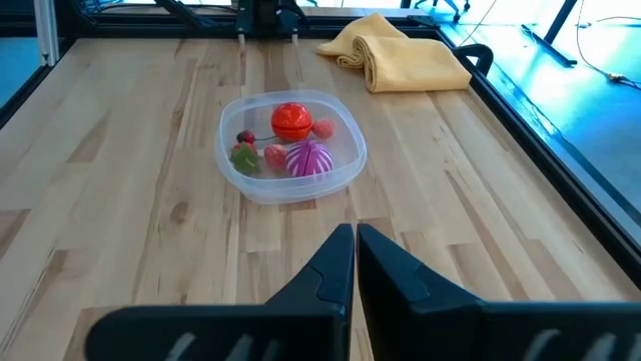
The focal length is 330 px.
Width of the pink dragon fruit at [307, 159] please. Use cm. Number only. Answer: 5.5
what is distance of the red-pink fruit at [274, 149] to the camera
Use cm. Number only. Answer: 40.1
